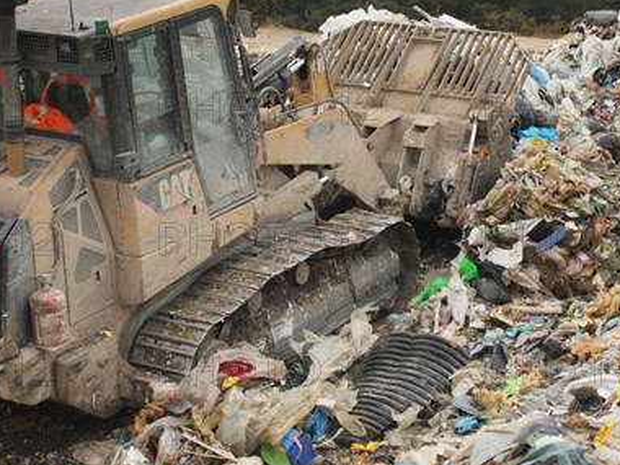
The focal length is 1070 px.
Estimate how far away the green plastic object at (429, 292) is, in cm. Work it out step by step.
Edges: (411, 306), (448, 280)
Physical span ≈ 33.1 cm
Span in pixels = sqrt((448 - 411)^2 + (306 - 280)^2) = 45 px
Depth = focal length * physical span / span in pixels = 1070 * 33.1 / 45 = 787.0 cm
